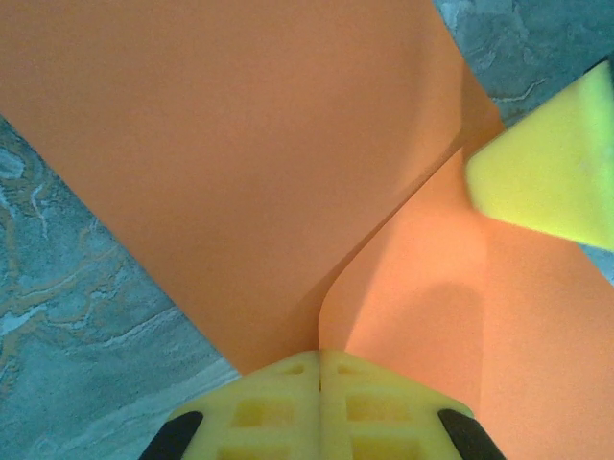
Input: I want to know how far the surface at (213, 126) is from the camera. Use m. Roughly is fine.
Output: Maybe 0.09m.
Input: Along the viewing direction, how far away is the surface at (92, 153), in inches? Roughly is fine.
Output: Around 3in.
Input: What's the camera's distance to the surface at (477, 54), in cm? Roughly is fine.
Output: 10cm, roughly.
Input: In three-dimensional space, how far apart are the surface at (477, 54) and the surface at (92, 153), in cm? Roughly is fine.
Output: Roughly 10cm in a straight line.
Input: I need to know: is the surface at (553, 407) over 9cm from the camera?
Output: yes
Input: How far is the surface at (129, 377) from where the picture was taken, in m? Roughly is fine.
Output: Maybe 0.08m.
